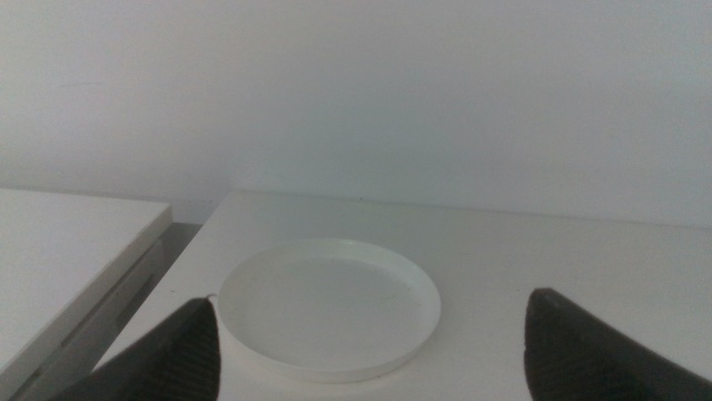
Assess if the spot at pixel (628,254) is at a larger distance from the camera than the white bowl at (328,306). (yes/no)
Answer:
Yes
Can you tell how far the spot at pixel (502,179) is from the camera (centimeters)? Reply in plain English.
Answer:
The spot at pixel (502,179) has a depth from the camera of 62.5 cm.
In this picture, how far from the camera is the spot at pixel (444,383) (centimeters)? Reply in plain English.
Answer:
The distance from the camera to the spot at pixel (444,383) comes out to 36.3 cm.
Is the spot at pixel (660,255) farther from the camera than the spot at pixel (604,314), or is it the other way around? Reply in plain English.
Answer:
In this photo, of the spot at pixel (660,255) and the spot at pixel (604,314), the more distant one is the spot at pixel (660,255).
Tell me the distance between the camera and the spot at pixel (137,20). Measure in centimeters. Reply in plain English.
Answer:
The spot at pixel (137,20) lies at roughly 57.4 cm from the camera.
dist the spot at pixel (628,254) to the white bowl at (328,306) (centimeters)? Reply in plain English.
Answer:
The spot at pixel (628,254) and the white bowl at (328,306) are 34.4 cm apart.
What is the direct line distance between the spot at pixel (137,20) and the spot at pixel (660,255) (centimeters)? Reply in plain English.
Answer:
The actual distance between the spot at pixel (137,20) and the spot at pixel (660,255) is close to 64.0 cm.
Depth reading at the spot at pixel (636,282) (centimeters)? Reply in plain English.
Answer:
Measured from the camera, the spot at pixel (636,282) is 50.2 cm away.
